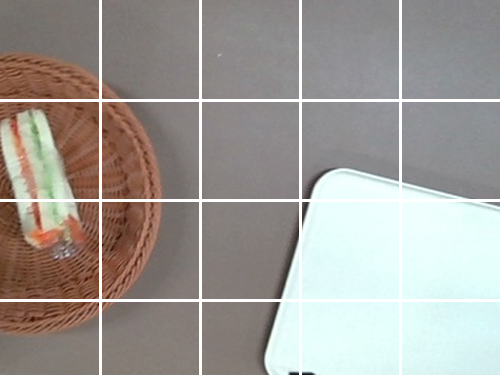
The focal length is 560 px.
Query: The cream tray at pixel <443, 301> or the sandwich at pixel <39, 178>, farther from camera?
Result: the cream tray
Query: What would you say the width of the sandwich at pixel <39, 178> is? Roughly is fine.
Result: 5 centimeters
